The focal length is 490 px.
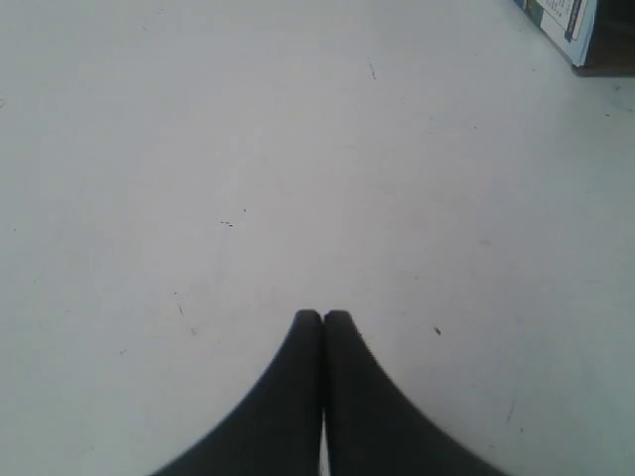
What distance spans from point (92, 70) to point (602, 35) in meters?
0.455

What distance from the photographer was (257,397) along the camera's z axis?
3.14 inches

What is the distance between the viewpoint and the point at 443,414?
0.226m

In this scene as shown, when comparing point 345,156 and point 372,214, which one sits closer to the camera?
point 372,214

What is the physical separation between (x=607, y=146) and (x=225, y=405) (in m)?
0.327

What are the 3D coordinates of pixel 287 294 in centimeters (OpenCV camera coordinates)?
(-1.6, 4.4, 27.7)

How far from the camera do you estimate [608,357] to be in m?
0.244

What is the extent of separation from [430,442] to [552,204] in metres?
0.296

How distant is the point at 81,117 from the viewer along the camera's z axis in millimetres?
411

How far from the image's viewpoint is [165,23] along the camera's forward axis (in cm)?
53.6

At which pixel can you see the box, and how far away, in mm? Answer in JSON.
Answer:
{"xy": [566, 24], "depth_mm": 444}

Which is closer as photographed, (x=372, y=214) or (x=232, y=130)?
(x=372, y=214)

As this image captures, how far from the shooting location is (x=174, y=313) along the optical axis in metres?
0.269

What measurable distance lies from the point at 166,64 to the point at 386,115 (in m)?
0.222

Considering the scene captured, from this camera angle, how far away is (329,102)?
420 mm

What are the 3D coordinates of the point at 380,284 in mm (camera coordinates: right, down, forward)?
(37, 39, 280)

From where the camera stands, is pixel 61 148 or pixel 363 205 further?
pixel 61 148

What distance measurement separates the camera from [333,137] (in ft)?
1.264
